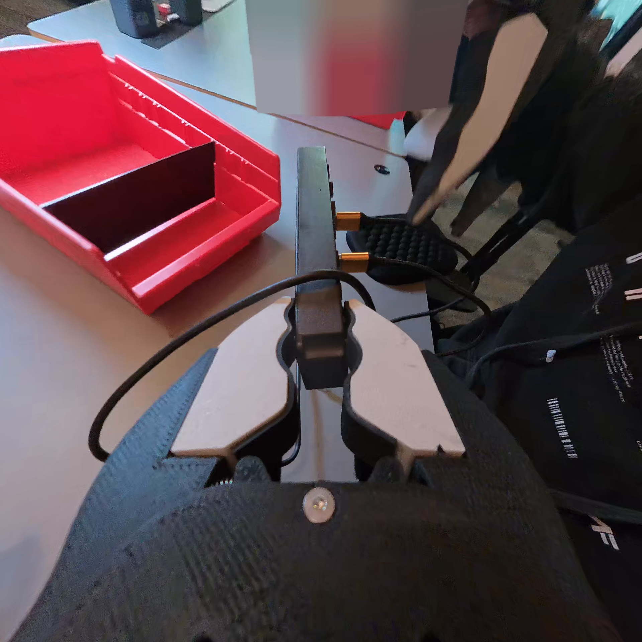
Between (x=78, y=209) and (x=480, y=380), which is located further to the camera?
(x=480, y=380)

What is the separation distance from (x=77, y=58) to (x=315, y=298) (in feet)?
1.512

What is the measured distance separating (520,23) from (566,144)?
25.5cm

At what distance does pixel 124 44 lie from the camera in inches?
21.35

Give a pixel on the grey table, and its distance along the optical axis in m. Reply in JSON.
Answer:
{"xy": [69, 364], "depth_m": 0.241}

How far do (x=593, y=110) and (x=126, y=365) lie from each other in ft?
1.680

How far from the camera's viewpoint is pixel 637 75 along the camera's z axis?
25.2 centimetres

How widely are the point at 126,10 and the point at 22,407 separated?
764 millimetres

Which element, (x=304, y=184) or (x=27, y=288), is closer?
(x=304, y=184)

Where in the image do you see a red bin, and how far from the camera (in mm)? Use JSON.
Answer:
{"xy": [180, 239], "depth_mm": 336}

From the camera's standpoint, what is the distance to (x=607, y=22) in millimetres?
343

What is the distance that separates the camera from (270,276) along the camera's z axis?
1.129ft

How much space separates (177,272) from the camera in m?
0.254

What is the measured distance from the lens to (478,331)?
0.344m

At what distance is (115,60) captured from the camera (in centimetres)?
32.7

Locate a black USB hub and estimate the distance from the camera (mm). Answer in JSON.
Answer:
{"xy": [313, 222], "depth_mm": 149}

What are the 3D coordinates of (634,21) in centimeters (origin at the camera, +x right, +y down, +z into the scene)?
(49.6, -47.3, 42.6)

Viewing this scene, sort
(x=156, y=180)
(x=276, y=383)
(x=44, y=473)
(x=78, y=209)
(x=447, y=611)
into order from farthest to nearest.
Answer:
(x=156, y=180), (x=78, y=209), (x=44, y=473), (x=276, y=383), (x=447, y=611)

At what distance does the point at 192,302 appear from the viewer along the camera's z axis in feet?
0.983

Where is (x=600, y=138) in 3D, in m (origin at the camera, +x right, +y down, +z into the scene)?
(0.277, -0.181, 0.267)
